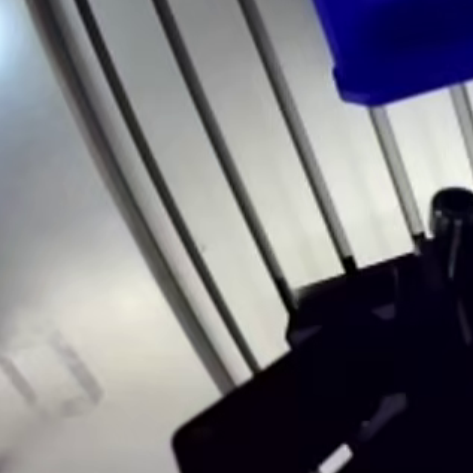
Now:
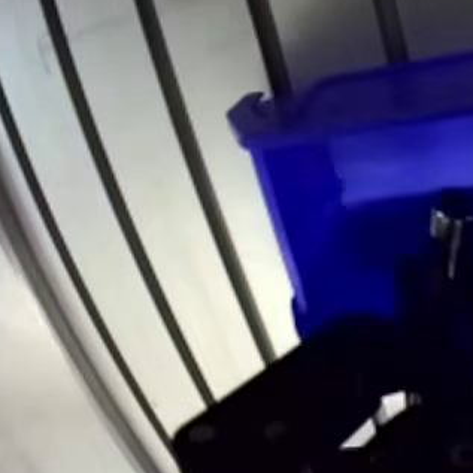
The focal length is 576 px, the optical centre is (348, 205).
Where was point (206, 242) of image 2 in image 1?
[252, 53]
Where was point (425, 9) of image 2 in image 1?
out of view
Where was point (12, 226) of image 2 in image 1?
[72, 77]
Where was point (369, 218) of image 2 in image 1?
[385, 7]
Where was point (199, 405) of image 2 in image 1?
[244, 234]
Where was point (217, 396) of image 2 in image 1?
[261, 218]
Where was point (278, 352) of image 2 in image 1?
[317, 154]
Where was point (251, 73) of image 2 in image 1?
out of view
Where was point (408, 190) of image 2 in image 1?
out of view
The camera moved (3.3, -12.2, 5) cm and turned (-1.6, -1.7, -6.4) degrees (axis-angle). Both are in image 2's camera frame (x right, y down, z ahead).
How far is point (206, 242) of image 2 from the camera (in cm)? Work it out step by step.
In image 1: (252, 53)
Lens distortion: too large to triangulate
Depth ≈ 27.5 cm
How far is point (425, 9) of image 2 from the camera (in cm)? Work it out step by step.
In image 1: out of view, so can't triangulate
Depth ≈ 21.5 cm
